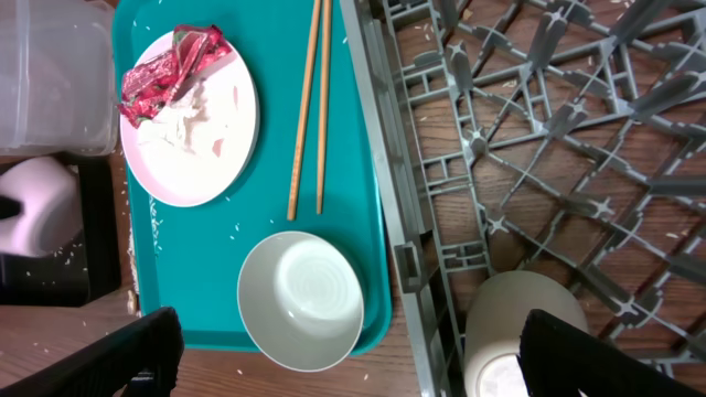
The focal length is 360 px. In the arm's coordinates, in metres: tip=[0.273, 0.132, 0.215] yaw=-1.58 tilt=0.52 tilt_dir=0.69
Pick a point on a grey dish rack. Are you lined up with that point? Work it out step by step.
Grey dish rack: pixel (685, 75)
Spot straight below the gripper: (438, 232)
Offset right in the picture ~ 0.126 m
Offset up in the picture ~ 0.093 m
Picture right, in the arm's axes = (cos(yaw), sin(yaw)) = (cos(-1.58), sin(-1.58)) = (-0.009, -1.000)
Picture up, in the arm's axes = (-sin(yaw), cos(yaw)) = (1.000, -0.009)
Move = offset right * picture right + offset up * picture up = 0.126 * (-0.009, -1.000) + 0.093 * (1.000, -0.009) = (0.092, -0.127) m
Goal = tip + move = (0.273, 0.132) + (0.092, -0.127) = (0.365, 0.005) m
Length of the move = sqrt(0.092**2 + (-0.127)**2) = 0.157 m
Lined up (within 0.02 m)? 0.157 >= 0.02, so no
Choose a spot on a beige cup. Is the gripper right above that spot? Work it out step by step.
Beige cup: pixel (515, 292)
Spot straight below the gripper: (438, 232)
Offset right in the picture ~ 0.053 m
Offset up in the picture ~ -0.026 m
Picture right, in the arm's axes = (cos(yaw), sin(yaw)) = (cos(-1.58), sin(-1.58)) = (-0.009, -1.000)
Picture up, in the arm's axes = (-sin(yaw), cos(yaw)) = (1.000, -0.009)
Move = offset right * picture right + offset up * picture up = 0.053 * (-0.009, -1.000) + (-0.026) * (1.000, -0.009) = (-0.026, -0.053) m
Goal = tip + move = (0.273, 0.132) + (-0.026, -0.053) = (0.247, 0.079) m
Length of the move = sqrt((-0.026)**2 + (-0.053)**2) = 0.059 m
Lined up (within 0.02 m)? 0.059 >= 0.02, so no
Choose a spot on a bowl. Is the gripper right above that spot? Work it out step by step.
Bowl: pixel (300, 293)
Spot straight below the gripper: (438, 232)
Offset right in the picture ~ -0.129 m
Offset up in the picture ~ -0.068 m
Picture right, in the arm's axes = (cos(yaw), sin(yaw)) = (cos(-1.58), sin(-1.58)) = (-0.009, -1.000)
Picture up, in the arm's axes = (-sin(yaw), cos(yaw)) = (1.000, -0.009)
Move = offset right * picture right + offset up * picture up = -0.129 * (-0.009, -1.000) + (-0.068) * (1.000, -0.009) = (-0.067, 0.130) m
Goal = tip + move = (0.273, 0.132) + (-0.067, 0.130) = (0.206, 0.262) m
Length of the move = sqrt((-0.067)**2 + 0.130**2) = 0.146 m
Lined up (within 0.02 m)? 0.146 >= 0.02, so no
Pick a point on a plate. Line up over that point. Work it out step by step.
Plate: pixel (184, 178)
Spot straight below the gripper: (438, 232)
Offset right in the picture ~ -0.274 m
Offset up in the picture ~ 0.042 m
Picture right, in the arm's axes = (cos(yaw), sin(yaw)) = (cos(-1.58), sin(-1.58)) = (-0.009, -1.000)
Picture up, in the arm's axes = (-sin(yaw), cos(yaw)) = (1.000, -0.009)
Move = offset right * picture right + offset up * picture up = -0.274 * (-0.009, -1.000) + 0.042 * (1.000, -0.009) = (0.044, 0.274) m
Goal = tip + move = (0.273, 0.132) + (0.044, 0.274) = (0.317, 0.406) m
Length of the move = sqrt(0.044**2 + 0.274**2) = 0.278 m
Lined up to begin with (within 0.02 m)? 0.278 >= 0.02, so no
